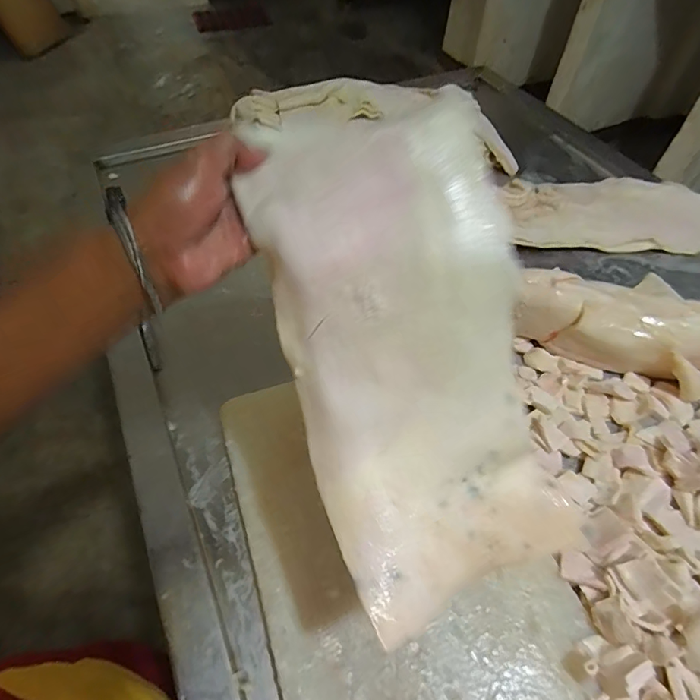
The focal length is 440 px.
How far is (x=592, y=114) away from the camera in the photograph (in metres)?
2.090

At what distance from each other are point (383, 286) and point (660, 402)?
1.631 feet

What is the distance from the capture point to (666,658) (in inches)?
15.40

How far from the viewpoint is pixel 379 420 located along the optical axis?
0.311 metres

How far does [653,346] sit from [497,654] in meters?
0.404

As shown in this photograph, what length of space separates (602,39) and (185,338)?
6.859 ft

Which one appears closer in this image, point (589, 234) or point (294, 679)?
point (294, 679)

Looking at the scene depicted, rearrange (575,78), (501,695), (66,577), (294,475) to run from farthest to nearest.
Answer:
(575,78) → (66,577) → (294,475) → (501,695)

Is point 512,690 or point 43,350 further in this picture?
point 512,690

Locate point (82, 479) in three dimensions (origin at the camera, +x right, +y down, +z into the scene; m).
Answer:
(-0.747, 0.361, 1.226)

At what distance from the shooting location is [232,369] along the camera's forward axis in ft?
2.132

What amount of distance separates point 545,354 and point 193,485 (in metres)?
0.500

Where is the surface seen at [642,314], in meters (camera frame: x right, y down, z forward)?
(0.377, -0.046, 0.566)

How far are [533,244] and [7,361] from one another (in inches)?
28.44

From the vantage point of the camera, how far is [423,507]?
314 millimetres

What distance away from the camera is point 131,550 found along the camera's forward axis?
1175 mm

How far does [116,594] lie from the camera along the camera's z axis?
3.693ft

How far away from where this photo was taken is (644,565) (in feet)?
1.358

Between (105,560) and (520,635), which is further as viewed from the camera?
(105,560)

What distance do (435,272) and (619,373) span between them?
1.542ft

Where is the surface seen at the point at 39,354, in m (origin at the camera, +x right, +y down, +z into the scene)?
(-0.197, 0.003, 0.279)

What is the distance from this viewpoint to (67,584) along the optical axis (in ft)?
3.621

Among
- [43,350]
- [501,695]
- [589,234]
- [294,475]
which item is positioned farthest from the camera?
[589,234]
